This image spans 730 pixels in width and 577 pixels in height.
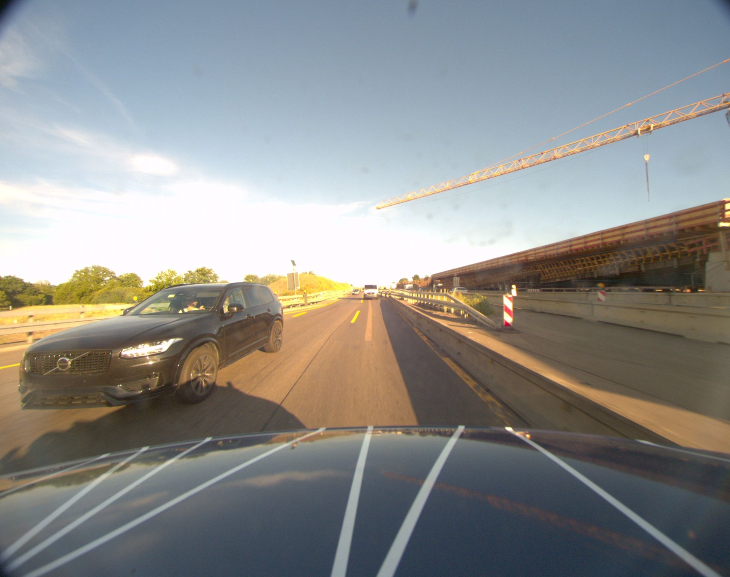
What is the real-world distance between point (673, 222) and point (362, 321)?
22301mm

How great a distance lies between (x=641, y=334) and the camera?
8187 mm

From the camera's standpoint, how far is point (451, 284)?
217 feet

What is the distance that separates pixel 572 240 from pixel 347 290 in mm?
57755

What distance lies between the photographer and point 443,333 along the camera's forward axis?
6.43 metres

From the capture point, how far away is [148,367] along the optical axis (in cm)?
332

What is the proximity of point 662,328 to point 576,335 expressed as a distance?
6.65 feet

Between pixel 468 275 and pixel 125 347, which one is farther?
pixel 468 275

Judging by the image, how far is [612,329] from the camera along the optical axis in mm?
9257

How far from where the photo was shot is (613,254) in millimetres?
24129

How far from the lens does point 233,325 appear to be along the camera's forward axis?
193 inches

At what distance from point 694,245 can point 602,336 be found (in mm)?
20910

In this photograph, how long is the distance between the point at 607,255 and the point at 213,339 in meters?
32.6

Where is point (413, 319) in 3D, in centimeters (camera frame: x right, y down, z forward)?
(215, 137, 1193)

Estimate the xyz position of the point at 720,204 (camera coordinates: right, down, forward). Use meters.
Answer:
(20.84, -4.89, 15.33)

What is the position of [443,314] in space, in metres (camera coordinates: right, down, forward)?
(4.65, 1.54, 15.79)

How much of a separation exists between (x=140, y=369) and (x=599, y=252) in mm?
33574

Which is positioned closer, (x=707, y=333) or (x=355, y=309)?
(x=707, y=333)

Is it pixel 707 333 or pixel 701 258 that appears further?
pixel 701 258

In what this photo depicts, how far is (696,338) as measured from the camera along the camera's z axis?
258 inches

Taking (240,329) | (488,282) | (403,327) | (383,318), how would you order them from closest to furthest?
1. (240,329)
2. (403,327)
3. (383,318)
4. (488,282)

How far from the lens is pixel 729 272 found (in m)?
15.5

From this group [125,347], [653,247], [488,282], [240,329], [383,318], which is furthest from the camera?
[488,282]
